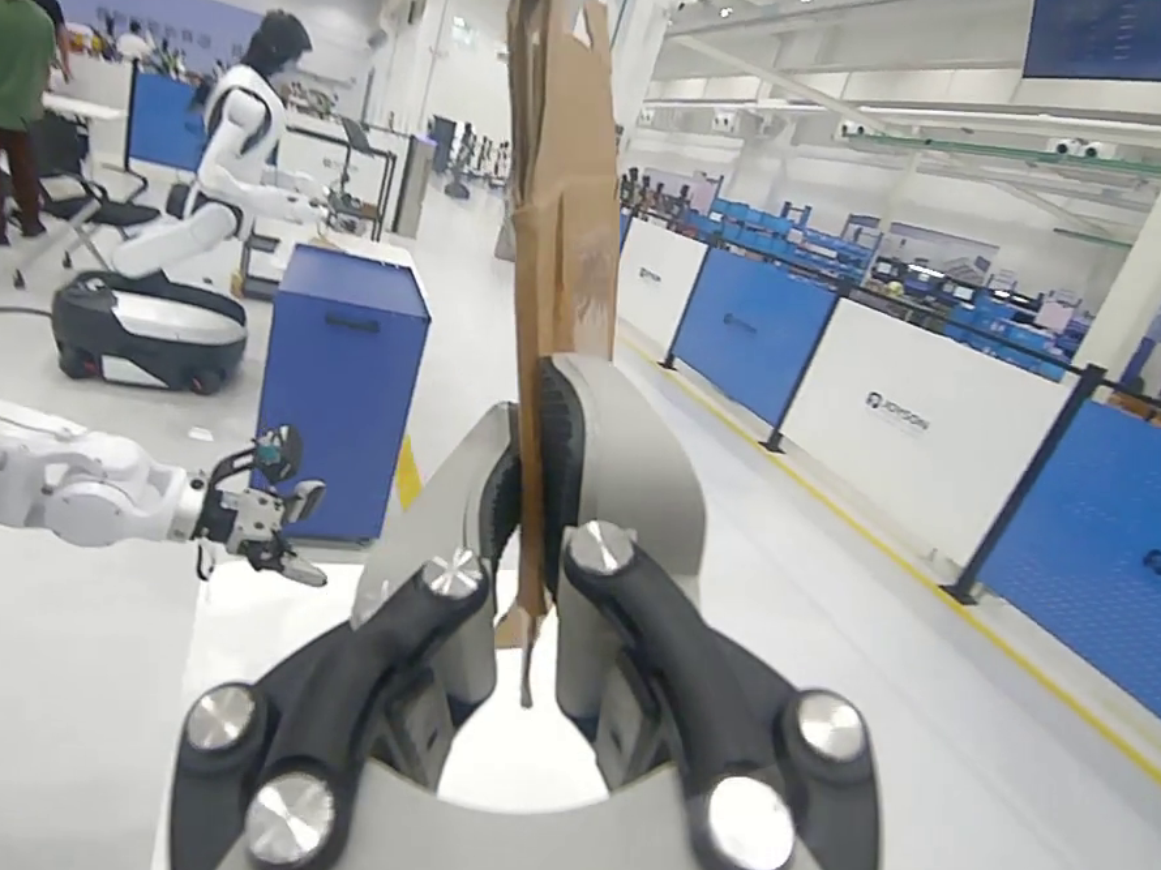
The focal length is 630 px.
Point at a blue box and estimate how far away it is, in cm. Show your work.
Location: (352, 321)
Endpoints: (263, 381), (408, 413)
Size in pixels = √((408 - 263)² + (413 - 381)²) = 148 px
Physical size ≈ 40.5 cm
Distance = focal length · physical size / size in pixels = 630 · 40.5 / 148 = 172.4 cm
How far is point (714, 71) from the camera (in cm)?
653.2
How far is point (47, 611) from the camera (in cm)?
143.2
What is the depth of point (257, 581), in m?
0.89
